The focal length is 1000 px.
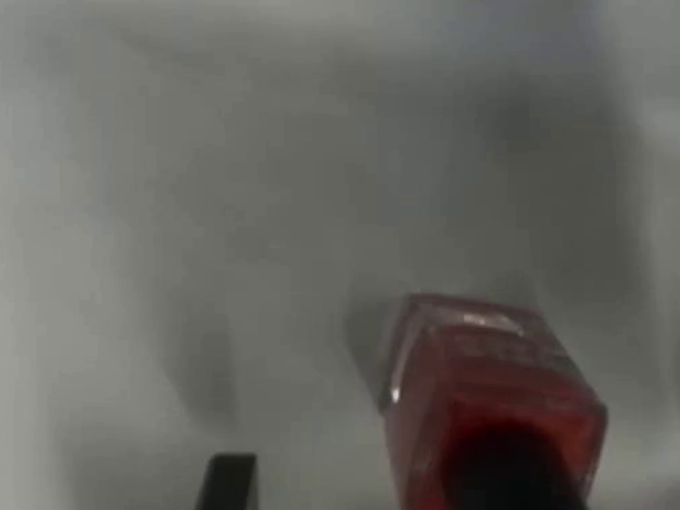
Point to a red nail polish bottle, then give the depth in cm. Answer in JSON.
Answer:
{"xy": [498, 399], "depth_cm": 14.3}

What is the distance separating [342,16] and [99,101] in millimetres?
43

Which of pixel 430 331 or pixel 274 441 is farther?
pixel 274 441

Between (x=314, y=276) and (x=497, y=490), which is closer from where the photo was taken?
(x=497, y=490)

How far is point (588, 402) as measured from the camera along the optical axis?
0.477 ft

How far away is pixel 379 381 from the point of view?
184 mm

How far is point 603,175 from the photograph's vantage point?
176mm

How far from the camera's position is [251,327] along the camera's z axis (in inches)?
7.12

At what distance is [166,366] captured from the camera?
18.2 cm

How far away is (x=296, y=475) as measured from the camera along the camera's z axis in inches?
7.40

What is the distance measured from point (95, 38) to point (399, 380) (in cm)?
7.6

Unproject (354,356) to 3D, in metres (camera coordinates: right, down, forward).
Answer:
(0.003, 0.019, 0.183)

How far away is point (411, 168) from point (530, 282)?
3.0 cm

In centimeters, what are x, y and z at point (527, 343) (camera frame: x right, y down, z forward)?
(3.1, 1.5, 16.2)

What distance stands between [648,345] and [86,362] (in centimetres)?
10.4

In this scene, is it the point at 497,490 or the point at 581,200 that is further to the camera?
the point at 581,200

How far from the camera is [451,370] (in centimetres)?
15.0

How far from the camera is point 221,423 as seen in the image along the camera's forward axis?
0.185 m
